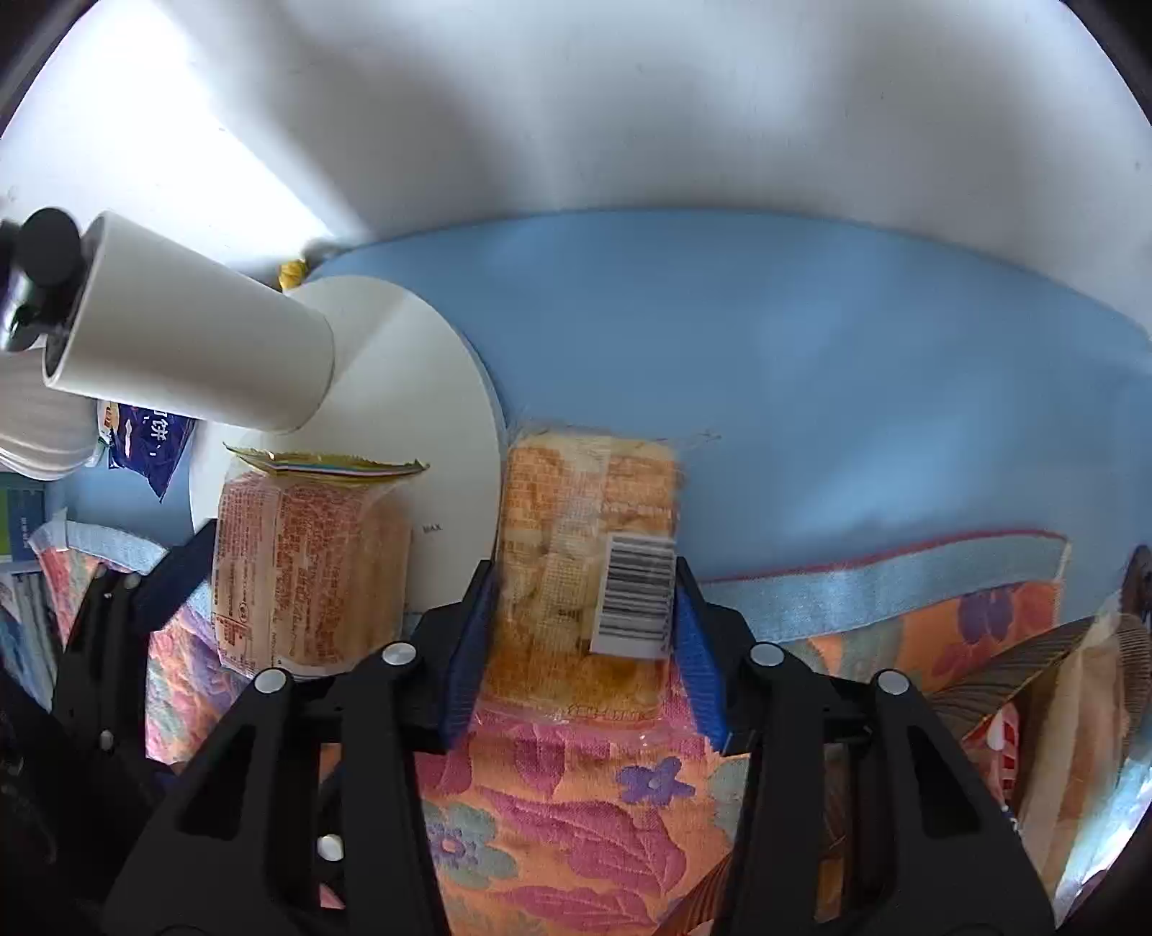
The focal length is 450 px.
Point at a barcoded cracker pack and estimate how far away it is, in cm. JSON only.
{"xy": [585, 557], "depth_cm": 10.6}
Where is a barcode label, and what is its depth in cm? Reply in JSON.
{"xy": [633, 612], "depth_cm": 10.2}
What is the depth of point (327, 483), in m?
0.114
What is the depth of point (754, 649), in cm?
7.8
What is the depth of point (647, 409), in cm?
14.0
